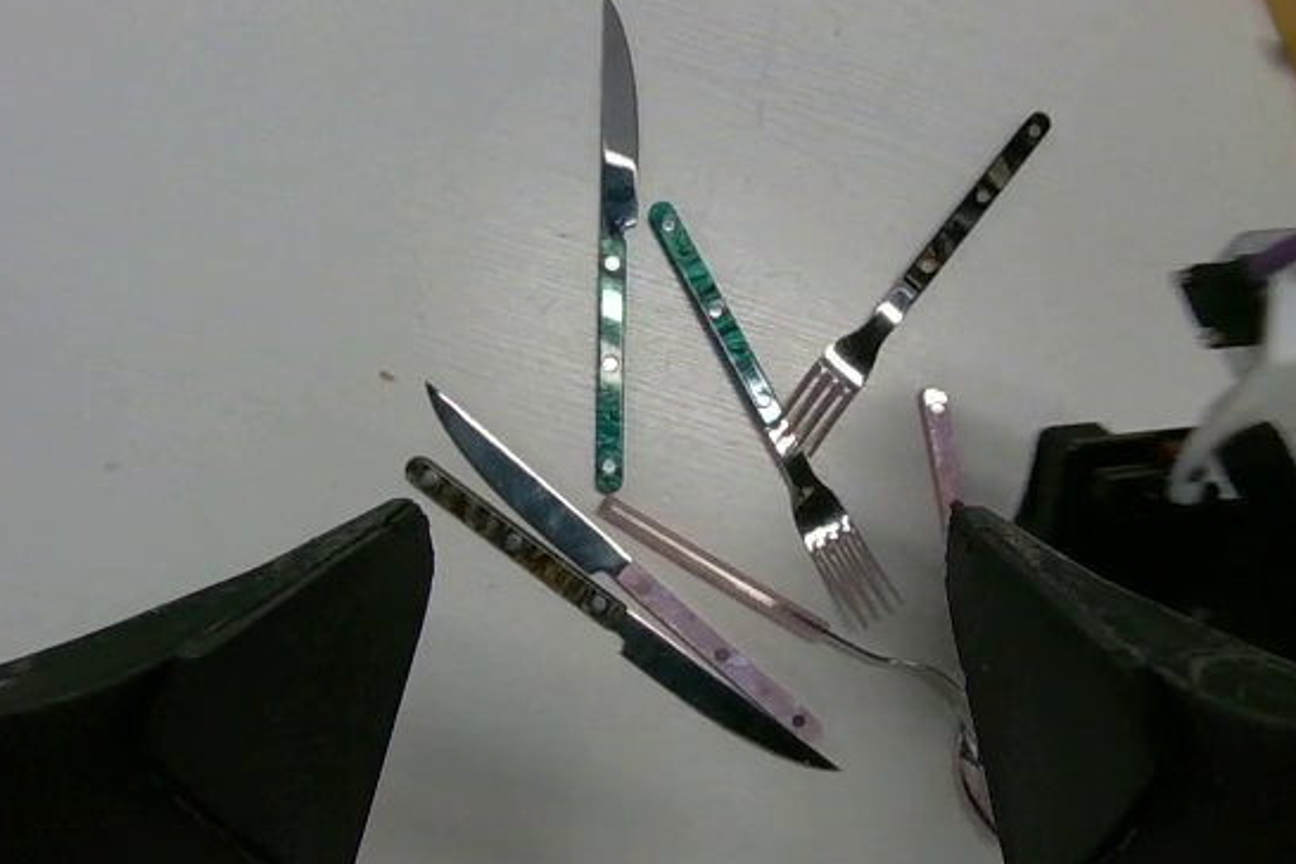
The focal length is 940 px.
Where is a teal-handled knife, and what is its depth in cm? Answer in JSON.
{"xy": [618, 77], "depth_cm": 44.0}
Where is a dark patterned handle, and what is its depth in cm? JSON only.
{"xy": [986, 191], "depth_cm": 45.3}
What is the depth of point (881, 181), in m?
0.452
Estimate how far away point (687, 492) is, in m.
0.426
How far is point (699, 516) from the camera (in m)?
0.426
